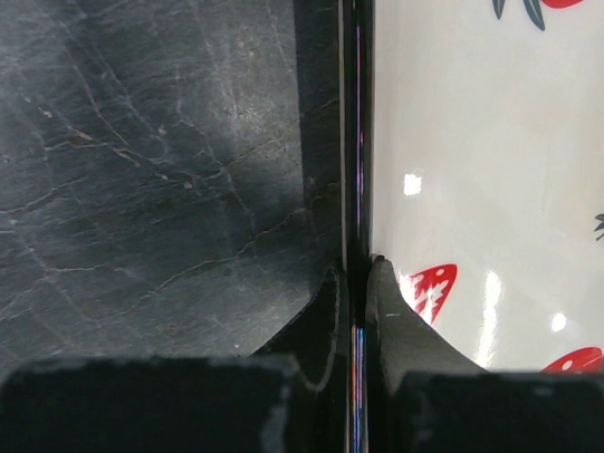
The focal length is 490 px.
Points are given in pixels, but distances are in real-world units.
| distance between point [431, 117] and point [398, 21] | 1.2 in |
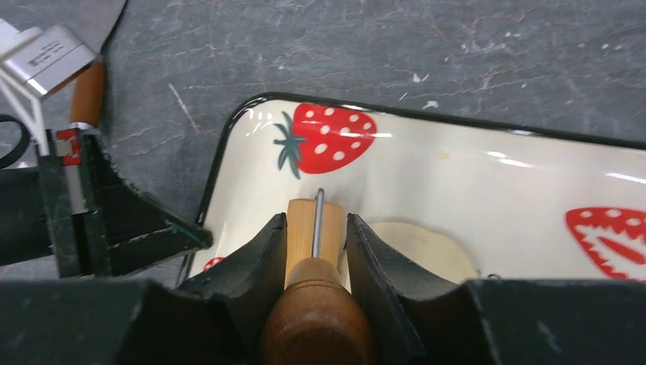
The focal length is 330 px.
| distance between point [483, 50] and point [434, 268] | 6.6 in |
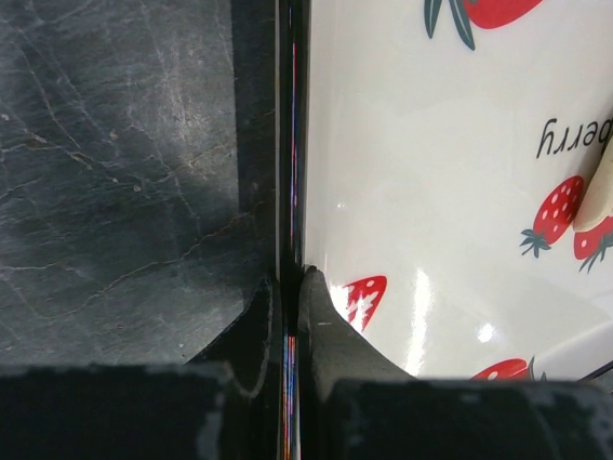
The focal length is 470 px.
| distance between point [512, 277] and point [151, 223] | 6.9 in |
